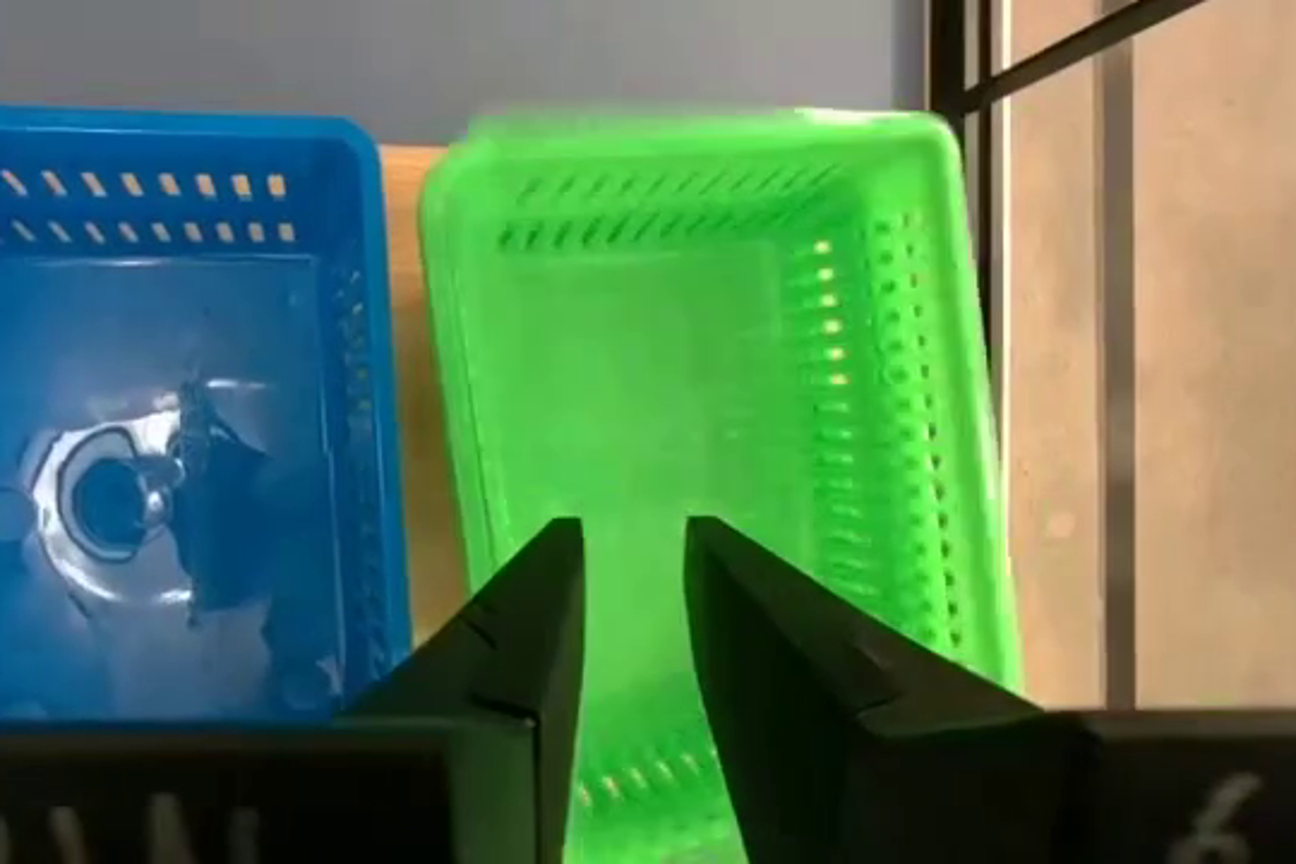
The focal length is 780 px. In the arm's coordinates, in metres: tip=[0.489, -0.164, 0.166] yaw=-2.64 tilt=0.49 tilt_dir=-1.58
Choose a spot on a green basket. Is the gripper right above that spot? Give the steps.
Green basket: pixel (716, 361)
Spot straight below the gripper: (514, 527)
Offset right in the image: about 0.061 m
Offset up in the image: about 0.050 m
Image right, in the arm's axes = (cos(yaw), sin(yaw)) = (cos(-2.64), sin(-2.64)) = (-0.877, -0.481)
Image up, in the arm's axes = (-sin(yaw), cos(yaw)) = (0.481, -0.877)
Move = offset right * image right + offset up * image up = 0.061 * (-0.877, -0.481) + 0.050 * (0.481, -0.877) = (-0.029, -0.073) m
Target = tip + move = (0.489, -0.164) + (-0.029, -0.073) = (0.460, -0.237) m
Distance to move = sqrt((-0.029)^2 + (-0.073)^2) = 0.079 m
Lined up (within 0.02 m)? 0.079 >= 0.02, so no
